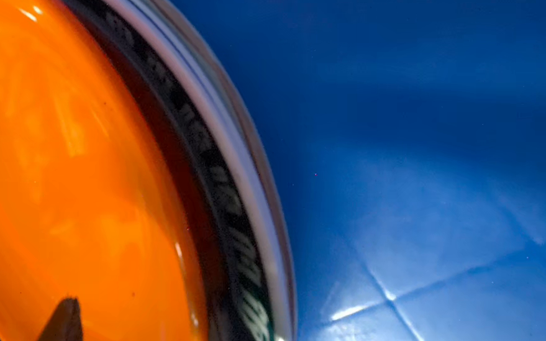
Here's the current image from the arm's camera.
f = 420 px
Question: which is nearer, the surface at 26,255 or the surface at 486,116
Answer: The nearer to the camera, of the surface at 26,255 and the surface at 486,116, is the surface at 486,116.

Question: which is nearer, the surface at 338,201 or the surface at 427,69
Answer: The nearer to the camera, of the surface at 338,201 and the surface at 427,69, is the surface at 427,69.

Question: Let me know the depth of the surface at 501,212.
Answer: The estimated depth of the surface at 501,212 from the camera is 117 mm.

